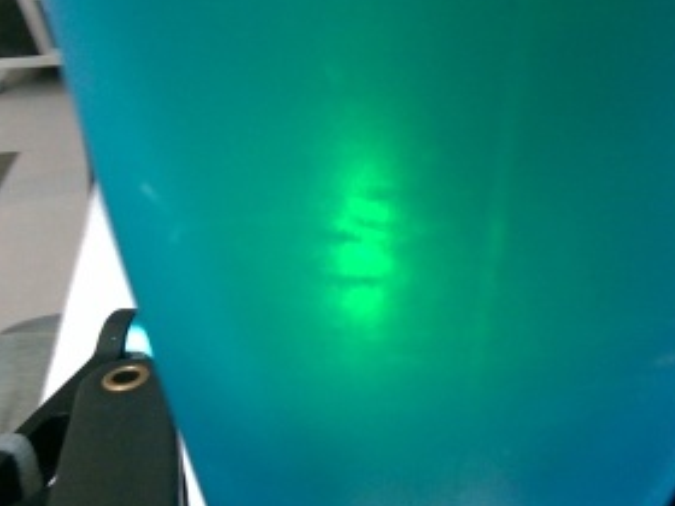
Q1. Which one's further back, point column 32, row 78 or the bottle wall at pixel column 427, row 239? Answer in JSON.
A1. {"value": "point column 32, row 78"}

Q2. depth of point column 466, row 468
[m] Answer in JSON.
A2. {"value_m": 0.061}

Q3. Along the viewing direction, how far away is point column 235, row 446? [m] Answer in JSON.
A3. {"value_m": 0.065}

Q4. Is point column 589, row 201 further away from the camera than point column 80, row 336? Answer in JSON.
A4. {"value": false}

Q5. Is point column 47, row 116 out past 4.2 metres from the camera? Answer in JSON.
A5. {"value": false}

